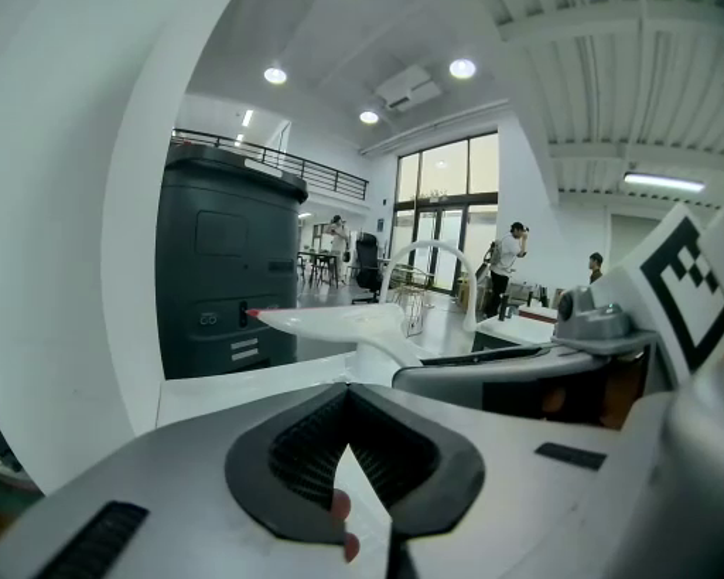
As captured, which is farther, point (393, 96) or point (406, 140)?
point (406, 140)

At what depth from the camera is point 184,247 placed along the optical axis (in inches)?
17.37

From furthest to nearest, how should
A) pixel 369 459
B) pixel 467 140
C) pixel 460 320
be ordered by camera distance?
pixel 467 140
pixel 460 320
pixel 369 459

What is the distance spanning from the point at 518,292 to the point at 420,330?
2140 mm

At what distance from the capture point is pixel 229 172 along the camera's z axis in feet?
1.554

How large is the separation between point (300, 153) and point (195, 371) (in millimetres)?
5749

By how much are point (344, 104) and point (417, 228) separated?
149.24 inches

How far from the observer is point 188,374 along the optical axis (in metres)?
0.491

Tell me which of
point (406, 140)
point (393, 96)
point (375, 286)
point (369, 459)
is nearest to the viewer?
point (369, 459)

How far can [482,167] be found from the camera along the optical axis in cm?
409.5

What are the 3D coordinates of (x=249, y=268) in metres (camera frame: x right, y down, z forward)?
(-0.350, -0.065, 0.607)

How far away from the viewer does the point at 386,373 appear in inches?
20.40

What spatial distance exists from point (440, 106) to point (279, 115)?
152.41 inches

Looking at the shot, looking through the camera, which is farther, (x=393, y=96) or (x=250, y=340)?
(x=393, y=96)

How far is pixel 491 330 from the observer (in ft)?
3.491

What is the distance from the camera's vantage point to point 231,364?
1.965 feet

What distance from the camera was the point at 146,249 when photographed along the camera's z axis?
224 millimetres

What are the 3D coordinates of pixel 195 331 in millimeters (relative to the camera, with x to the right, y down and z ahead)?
(-470, 127, 499)

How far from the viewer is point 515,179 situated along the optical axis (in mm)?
3450

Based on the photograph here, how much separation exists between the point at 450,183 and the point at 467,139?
1.170 m

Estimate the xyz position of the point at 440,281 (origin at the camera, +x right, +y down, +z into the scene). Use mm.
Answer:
(1930, -201, 5129)

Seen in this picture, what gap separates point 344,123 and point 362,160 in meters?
1.241
